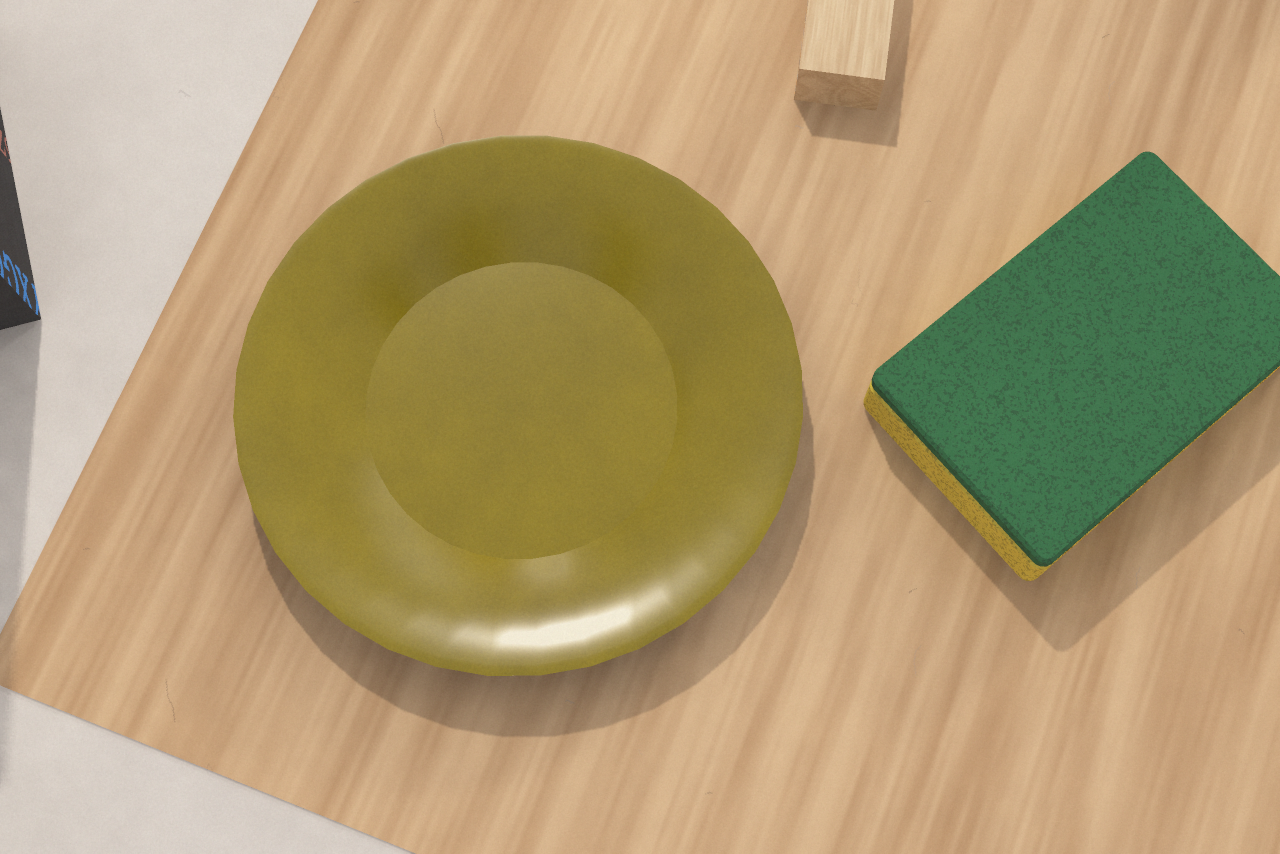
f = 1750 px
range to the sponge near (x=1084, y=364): 478 millimeters
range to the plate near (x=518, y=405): 496 millimeters
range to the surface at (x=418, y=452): 492 millimeters
